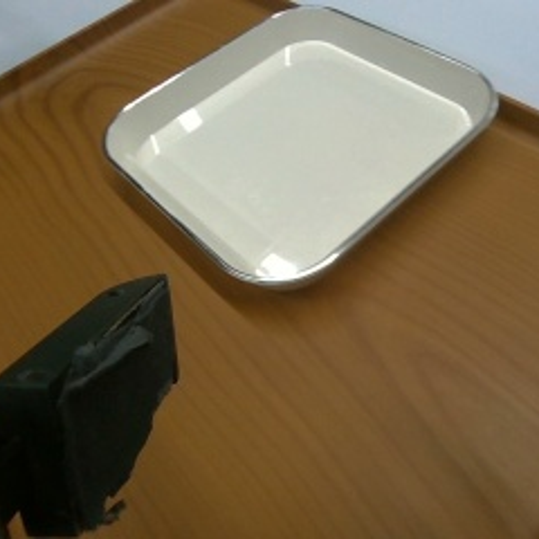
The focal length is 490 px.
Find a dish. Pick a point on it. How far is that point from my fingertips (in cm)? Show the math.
Where the fingertips would meet: at (381, 297), depth ~ 11.2 cm
Dish: at (279, 144), depth ~ 24.7 cm
Ahead = object depth - fingertip depth = 24.7 - 11.2 = 13.5 cm
Right of the fingertips ~ -4.1 cm
Down from the fingertips ~ -6.9 cm
Total distance = sqrt(ahead**2 + right**2 + down**2) = sqrt(13.5**2 + (-4.1)**2 + (-6.9)**2) = 15.7 cm
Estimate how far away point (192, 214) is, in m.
0.23
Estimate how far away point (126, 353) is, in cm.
7.5
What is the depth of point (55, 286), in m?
0.22
